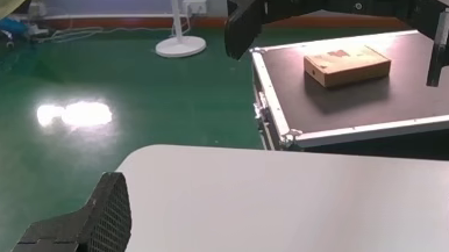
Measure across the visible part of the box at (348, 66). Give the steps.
Physical span ≈ 28.0 cm
Opposite edges: (307, 73), (388, 60)
Span in pixels = √((388 - 307)² + (73 - 60)²) = 82 px
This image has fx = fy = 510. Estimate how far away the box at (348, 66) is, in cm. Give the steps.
Distance = focal length × physical span / span in pixels = 510 × 28.0 / 82 = 174.1 cm
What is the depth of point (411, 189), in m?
0.738
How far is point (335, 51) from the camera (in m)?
1.817
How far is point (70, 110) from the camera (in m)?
2.697
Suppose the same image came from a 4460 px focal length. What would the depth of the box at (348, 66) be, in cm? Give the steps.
Distance = focal length × physical span / span in pixels = 4460 × 28.0 / 82 = 1522.9 cm
